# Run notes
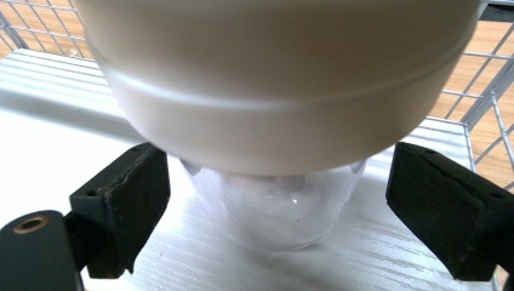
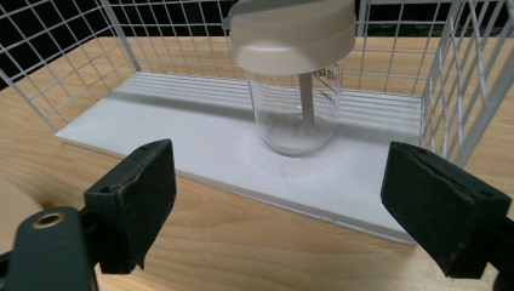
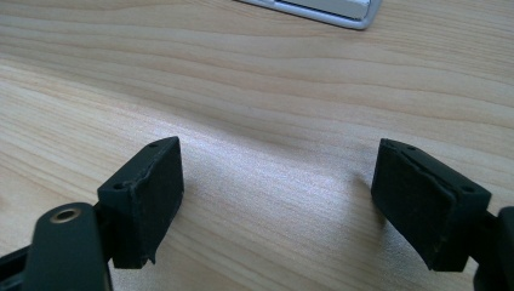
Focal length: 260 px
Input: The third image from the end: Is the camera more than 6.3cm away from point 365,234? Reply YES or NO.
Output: YES
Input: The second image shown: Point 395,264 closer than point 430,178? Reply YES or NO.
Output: NO
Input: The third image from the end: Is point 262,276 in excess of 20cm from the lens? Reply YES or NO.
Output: NO
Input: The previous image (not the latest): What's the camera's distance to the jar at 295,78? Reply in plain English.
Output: Looks like 16.6cm.
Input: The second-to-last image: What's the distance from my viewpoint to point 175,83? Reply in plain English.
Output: Point 175,83 sits about 36.4cm away.
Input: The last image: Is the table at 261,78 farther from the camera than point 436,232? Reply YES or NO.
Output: YES
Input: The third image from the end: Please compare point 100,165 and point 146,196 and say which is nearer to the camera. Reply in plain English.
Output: Point 146,196 is closest.
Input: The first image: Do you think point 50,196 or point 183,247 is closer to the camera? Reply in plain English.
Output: I'd say point 183,247.
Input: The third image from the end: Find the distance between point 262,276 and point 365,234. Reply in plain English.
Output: Roughly 5.3cm in a straight line.
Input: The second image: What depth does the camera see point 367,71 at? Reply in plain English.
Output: 33.0cm, roughly.
